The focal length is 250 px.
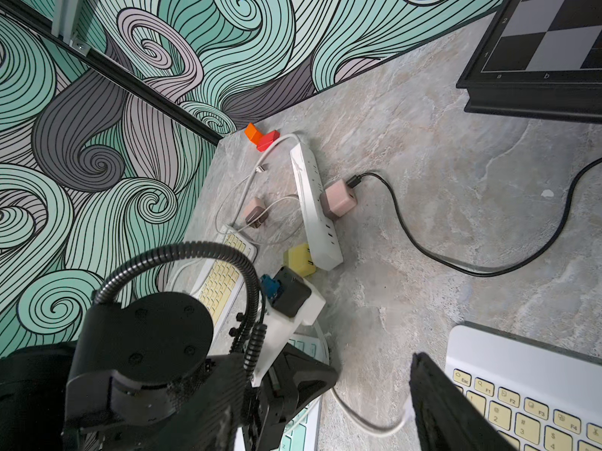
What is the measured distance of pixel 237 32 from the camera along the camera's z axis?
20.13 inches

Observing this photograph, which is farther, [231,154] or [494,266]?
[231,154]

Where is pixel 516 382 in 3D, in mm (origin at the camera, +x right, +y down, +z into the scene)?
(174, 118, 191)

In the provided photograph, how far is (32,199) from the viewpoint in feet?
2.014

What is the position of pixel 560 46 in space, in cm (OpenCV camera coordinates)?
(23.5, -15.2, 20.8)

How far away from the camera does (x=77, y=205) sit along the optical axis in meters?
0.661

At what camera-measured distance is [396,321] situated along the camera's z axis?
272 mm

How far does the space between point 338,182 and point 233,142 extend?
0.489 meters

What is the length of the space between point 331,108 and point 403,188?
239 millimetres

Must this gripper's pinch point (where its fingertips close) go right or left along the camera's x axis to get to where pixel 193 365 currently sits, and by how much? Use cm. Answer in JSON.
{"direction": "left", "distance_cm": 7.6}

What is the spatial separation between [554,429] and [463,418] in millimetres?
201

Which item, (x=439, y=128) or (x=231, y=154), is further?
(x=231, y=154)

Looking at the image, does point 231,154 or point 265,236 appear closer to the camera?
point 265,236

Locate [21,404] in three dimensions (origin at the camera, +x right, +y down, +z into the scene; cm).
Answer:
(-17.9, 10.7, 18.1)

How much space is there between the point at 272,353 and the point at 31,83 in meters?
0.793

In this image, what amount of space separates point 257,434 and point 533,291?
0.266 meters

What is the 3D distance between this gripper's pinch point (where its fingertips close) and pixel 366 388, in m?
0.222

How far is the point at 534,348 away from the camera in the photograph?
189 millimetres

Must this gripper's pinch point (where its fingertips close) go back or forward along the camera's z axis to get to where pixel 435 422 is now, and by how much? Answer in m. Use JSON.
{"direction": "back", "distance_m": 0.025}

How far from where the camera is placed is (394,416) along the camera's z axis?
0.808ft

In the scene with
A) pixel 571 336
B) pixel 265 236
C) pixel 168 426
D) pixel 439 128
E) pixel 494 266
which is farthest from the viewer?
pixel 265 236

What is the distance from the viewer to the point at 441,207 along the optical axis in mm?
277

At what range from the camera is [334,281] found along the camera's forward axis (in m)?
0.344

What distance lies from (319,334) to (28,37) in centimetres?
86.1

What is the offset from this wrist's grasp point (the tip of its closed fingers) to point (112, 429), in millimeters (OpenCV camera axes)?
(-140, 84, 96)

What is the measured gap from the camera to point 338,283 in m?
0.339

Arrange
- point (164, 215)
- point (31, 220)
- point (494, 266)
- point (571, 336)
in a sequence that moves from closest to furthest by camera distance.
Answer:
point (571, 336) < point (494, 266) < point (31, 220) < point (164, 215)
